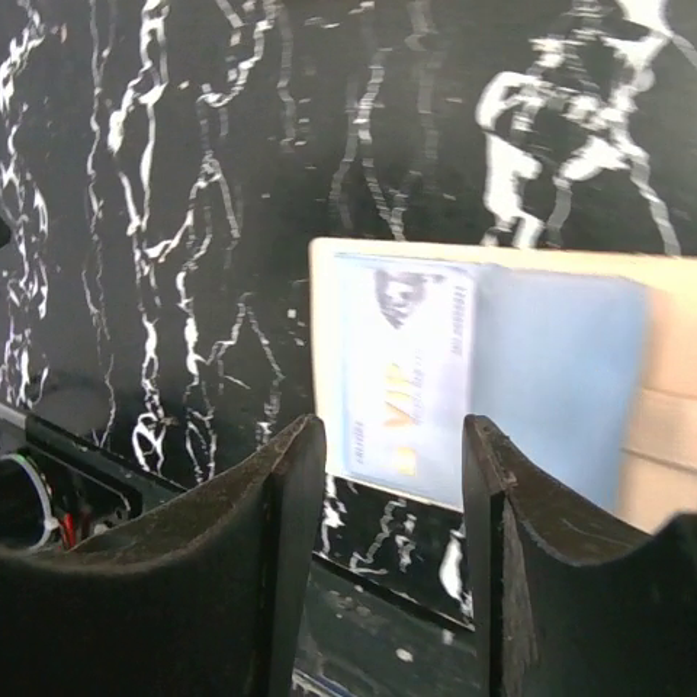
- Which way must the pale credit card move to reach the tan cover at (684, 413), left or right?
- right
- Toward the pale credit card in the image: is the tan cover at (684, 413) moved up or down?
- up
